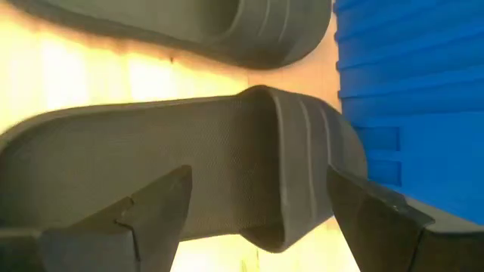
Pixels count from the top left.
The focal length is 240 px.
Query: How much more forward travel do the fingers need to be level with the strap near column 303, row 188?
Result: 4.1cm
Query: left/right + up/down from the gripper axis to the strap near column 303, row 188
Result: 3.0cm to the right, then 3.3cm down
